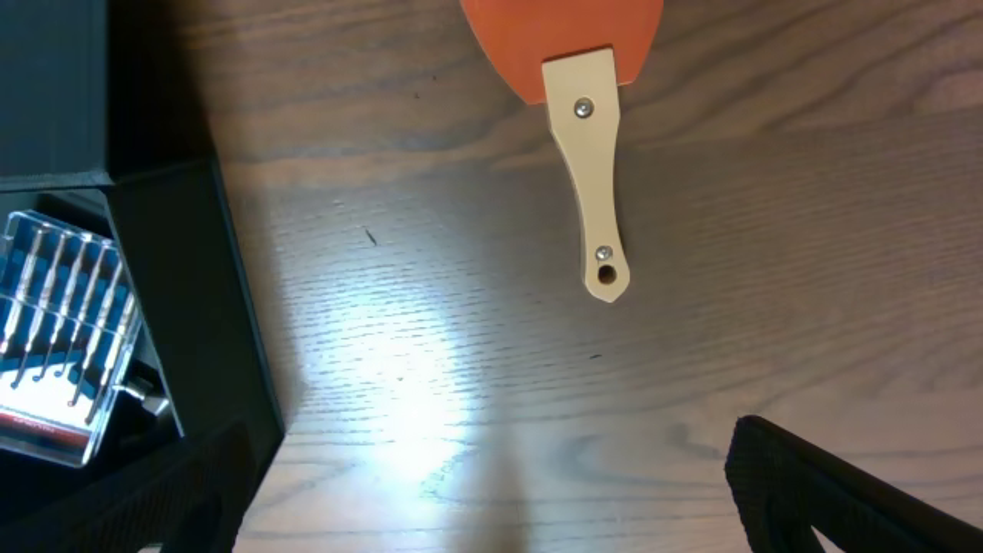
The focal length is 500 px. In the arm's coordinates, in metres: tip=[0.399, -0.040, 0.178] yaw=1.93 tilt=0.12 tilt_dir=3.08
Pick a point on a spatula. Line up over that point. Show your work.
Spatula: pixel (589, 171)
Going straight down, the gripper lands at: (472, 228)
Offset right in the picture ~ 0.058 m
Offset up in the picture ~ 0.034 m
Picture right, in the arm's axes = (cos(yaw), sin(yaw)) = (cos(1.93), sin(1.93)) = (-0.352, 0.936)
Picture up, in the arm's axes = (-sin(yaw), cos(yaw)) = (-0.936, -0.352)
Move = offset right * picture right + offset up * picture up = 0.058 * (-0.352, 0.936) + 0.034 * (-0.936, -0.352) = (-0.052, 0.042) m
New position = tip + move = (0.399, -0.040) + (-0.052, 0.042) = (0.347, 0.002) m
Length of the move = sqrt((-0.052)**2 + 0.042**2) = 0.067 m
Lined up to begin with (within 0.02 m)? 0.067 >= 0.02, so no
